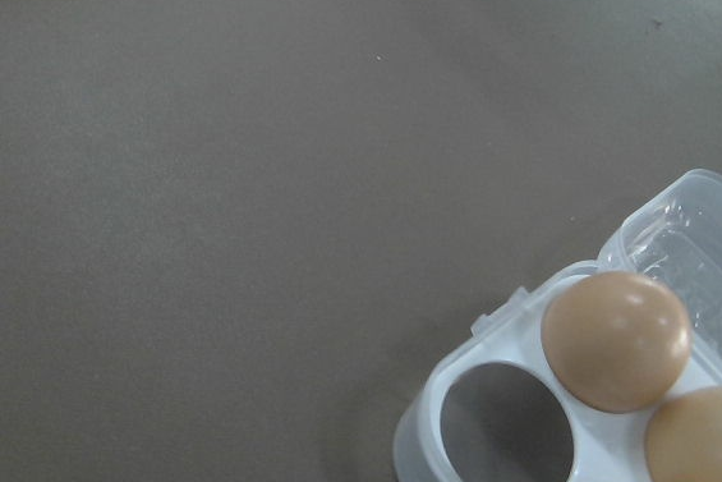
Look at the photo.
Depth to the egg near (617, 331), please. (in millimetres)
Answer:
165 millimetres.
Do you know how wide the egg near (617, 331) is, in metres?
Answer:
0.042 metres.
